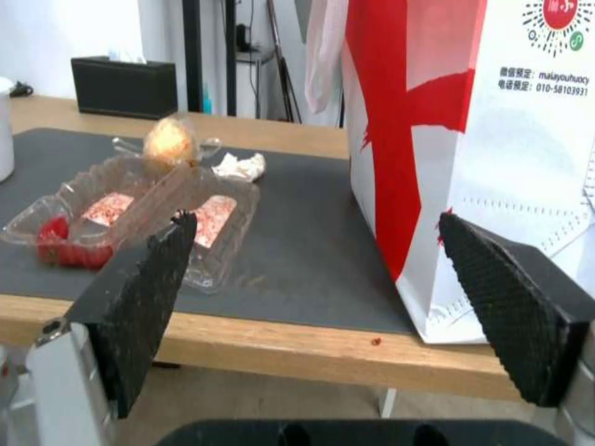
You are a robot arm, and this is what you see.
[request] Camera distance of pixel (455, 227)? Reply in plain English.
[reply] The distance from the camera to pixel (455, 227) is 4.5 in.
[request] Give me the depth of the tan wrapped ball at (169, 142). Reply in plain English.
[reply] From the viewpoint of this photo, the tan wrapped ball at (169, 142) is 19.0 in away.
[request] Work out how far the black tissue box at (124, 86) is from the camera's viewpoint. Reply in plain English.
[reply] The distance between the camera and the black tissue box at (124, 86) comes out to 28.7 in.
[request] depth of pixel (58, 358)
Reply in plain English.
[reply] The distance from the camera to pixel (58, 358) is 2.5 in.
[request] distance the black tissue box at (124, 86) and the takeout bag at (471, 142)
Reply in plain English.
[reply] A string stretched from the black tissue box at (124, 86) to the takeout bag at (471, 142) would measure 30.5 in.
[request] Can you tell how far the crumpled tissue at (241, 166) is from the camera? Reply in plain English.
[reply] Measured from the camera, the crumpled tissue at (241, 166) is 19.3 in away.
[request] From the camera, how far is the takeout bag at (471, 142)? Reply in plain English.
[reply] The camera sees the takeout bag at (471, 142) at a depth of 8.9 in.
